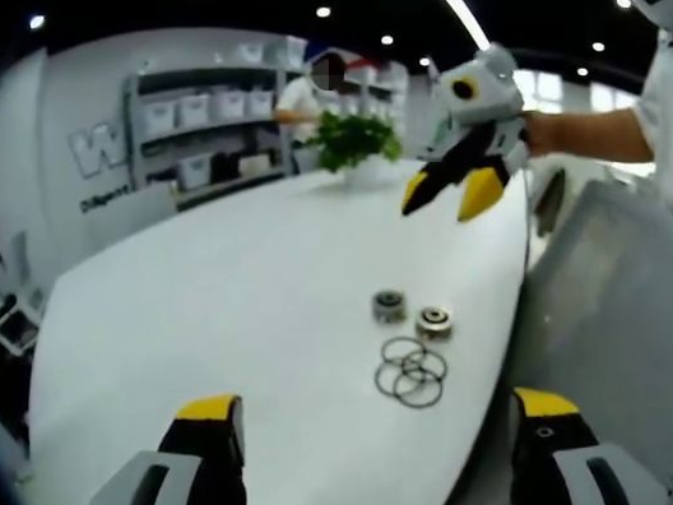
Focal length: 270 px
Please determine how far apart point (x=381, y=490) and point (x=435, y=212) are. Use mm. 632
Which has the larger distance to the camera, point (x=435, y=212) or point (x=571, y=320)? point (x=435, y=212)
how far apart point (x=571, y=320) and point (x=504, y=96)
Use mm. 233
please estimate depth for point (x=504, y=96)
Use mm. 183
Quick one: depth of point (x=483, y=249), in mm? 443
